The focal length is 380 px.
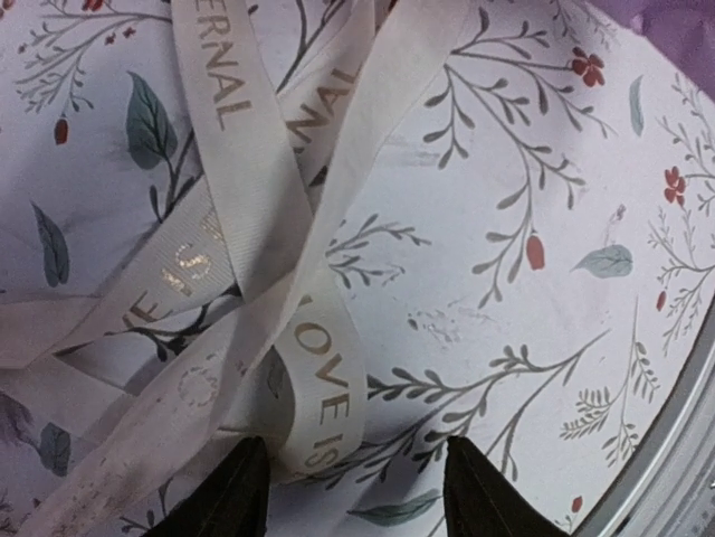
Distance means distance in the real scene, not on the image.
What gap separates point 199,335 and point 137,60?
0.082 meters

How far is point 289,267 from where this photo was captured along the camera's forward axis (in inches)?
3.85

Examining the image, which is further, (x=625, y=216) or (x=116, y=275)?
(x=625, y=216)

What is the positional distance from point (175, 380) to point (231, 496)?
0.123 feet

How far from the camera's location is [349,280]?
0.329 feet

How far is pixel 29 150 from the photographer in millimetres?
84

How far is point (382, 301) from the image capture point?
0.102 m

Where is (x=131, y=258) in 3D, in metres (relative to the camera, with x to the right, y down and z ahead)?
(-0.060, -0.001, 0.091)

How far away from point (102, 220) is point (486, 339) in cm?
11.5

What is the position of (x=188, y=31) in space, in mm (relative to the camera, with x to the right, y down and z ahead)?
(-49, -68, 91)

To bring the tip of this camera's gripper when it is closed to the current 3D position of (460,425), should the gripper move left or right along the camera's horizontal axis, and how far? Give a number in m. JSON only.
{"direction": "right", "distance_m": 0.032}

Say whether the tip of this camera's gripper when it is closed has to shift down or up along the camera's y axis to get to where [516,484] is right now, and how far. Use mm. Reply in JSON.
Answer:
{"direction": "down", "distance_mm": 25}

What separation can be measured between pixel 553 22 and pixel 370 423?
6.09 inches

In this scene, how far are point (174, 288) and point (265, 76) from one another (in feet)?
0.208

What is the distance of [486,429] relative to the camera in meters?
0.107

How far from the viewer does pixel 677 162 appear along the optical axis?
4.81 inches

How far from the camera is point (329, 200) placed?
0.099 meters

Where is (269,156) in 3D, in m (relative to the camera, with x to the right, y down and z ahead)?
(-0.022, -0.029, 0.097)

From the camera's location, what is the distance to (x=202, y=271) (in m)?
0.094

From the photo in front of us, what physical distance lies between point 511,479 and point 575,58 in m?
0.154

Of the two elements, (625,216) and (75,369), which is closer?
(75,369)

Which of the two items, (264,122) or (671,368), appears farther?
(671,368)

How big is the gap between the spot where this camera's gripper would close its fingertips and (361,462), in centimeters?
0.9

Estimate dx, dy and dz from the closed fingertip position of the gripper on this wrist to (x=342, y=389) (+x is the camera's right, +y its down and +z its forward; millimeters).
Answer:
(-3, -18, 4)

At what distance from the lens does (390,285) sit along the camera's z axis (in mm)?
102
